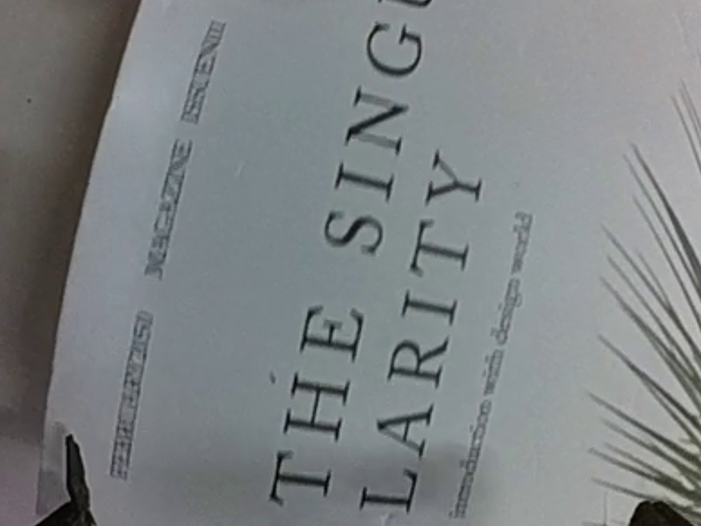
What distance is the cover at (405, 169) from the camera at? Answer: 12.3 cm.
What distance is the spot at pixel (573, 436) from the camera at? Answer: 13.4 cm.
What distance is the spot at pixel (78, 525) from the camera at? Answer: 8.9 cm.
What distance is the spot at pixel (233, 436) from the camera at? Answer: 11.9 cm.
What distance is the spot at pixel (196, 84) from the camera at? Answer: 11.6 cm.
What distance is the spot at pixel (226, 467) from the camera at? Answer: 11.9 cm.
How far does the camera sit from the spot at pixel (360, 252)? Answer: 12.3 cm.
